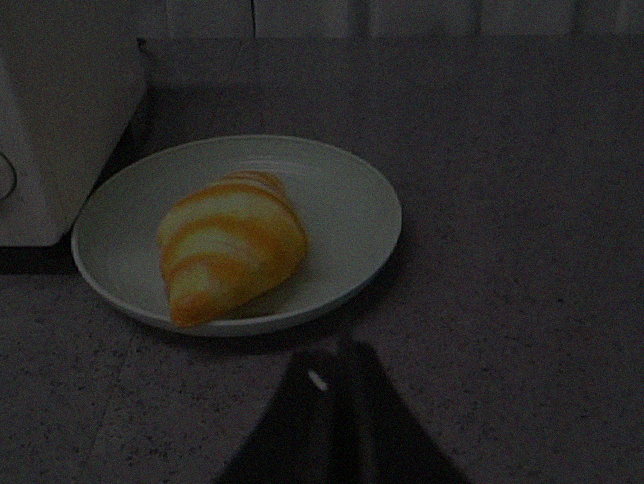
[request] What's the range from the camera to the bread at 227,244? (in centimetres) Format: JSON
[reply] {"answer_cm": 35.4}
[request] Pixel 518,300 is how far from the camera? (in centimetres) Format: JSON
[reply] {"answer_cm": 39.6}
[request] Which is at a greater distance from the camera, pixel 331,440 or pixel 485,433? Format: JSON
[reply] {"answer": "pixel 485,433"}
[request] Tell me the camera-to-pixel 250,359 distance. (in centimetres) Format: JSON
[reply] {"answer_cm": 36.6}
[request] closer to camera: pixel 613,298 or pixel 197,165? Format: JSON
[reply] {"answer": "pixel 613,298"}
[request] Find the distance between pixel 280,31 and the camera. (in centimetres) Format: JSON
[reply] {"answer_cm": 72.7}
